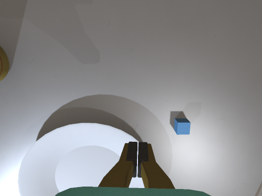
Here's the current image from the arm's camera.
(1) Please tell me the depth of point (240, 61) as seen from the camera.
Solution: Around 24.4 centimetres.
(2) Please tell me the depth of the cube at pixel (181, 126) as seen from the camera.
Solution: Around 24.5 centimetres.
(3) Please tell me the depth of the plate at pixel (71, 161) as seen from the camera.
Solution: Around 26.8 centimetres.
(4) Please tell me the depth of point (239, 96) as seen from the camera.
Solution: Around 25.5 centimetres.
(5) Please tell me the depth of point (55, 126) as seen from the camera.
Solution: Around 26.0 centimetres.
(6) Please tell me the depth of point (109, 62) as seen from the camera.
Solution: Around 24.2 centimetres.
